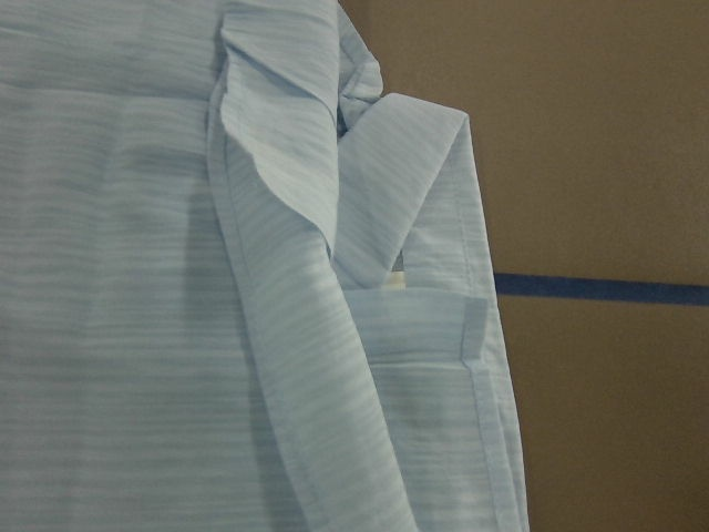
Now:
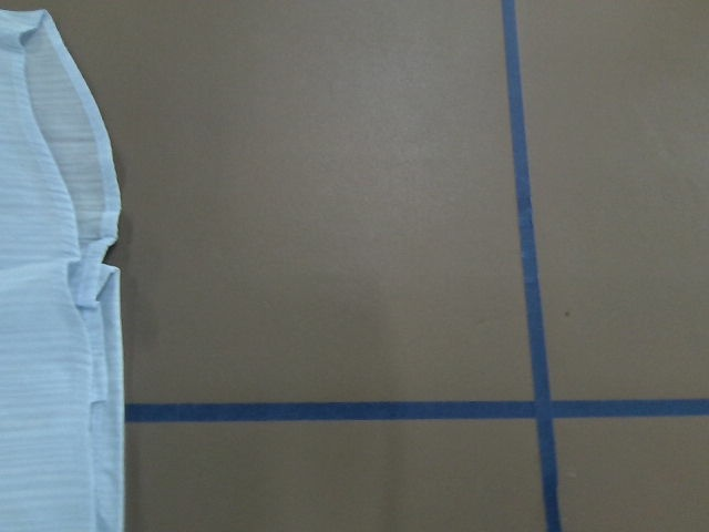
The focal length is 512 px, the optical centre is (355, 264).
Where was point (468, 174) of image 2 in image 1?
out of view
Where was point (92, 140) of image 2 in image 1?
out of view
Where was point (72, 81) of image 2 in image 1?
out of view
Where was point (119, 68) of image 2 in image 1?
out of view
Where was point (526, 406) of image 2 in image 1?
out of view
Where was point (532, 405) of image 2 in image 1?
out of view
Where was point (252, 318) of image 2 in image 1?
[613, 186]
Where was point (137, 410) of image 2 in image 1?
[509, 280]
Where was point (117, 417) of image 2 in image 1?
[491, 285]
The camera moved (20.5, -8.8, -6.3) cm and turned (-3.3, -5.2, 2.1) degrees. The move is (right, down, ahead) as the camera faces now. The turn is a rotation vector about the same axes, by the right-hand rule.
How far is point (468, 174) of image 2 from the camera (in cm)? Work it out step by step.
In image 1: out of view, so can't triangulate
Depth ≈ 33.4 cm
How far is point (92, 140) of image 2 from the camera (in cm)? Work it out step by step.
In image 1: out of view, so can't triangulate
Depth ≈ 31.5 cm
